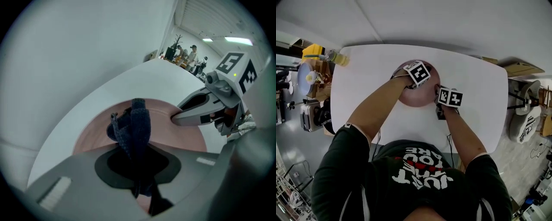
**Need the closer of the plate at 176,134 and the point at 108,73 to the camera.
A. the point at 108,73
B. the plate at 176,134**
B

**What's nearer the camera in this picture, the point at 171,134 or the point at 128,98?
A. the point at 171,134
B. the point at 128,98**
A

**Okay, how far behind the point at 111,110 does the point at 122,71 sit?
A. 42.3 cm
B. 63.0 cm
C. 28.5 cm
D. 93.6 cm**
C

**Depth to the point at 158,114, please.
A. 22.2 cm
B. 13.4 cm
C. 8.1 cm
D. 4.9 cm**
B

